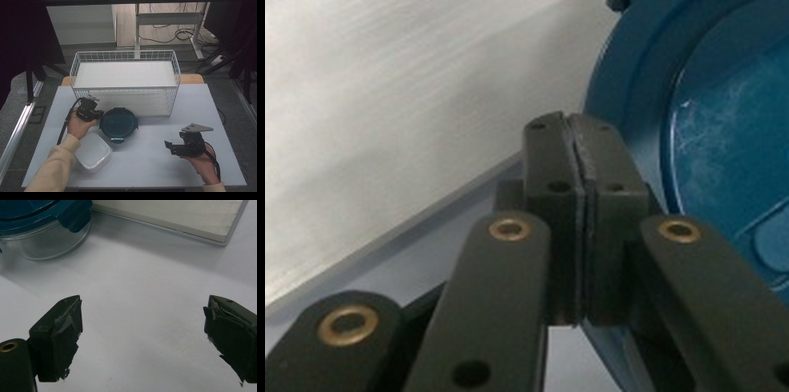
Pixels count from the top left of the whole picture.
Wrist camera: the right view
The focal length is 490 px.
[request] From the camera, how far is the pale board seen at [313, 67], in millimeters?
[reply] Approximately 177 mm.
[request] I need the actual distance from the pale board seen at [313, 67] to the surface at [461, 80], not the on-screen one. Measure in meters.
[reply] It's about 0.054 m.
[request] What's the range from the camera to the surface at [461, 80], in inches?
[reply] It's roughly 7.0 in from the lens.
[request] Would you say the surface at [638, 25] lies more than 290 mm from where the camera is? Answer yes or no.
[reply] no
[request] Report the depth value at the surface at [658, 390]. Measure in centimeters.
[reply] Around 7.1 cm.
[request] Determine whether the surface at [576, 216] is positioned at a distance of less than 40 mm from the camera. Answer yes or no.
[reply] no
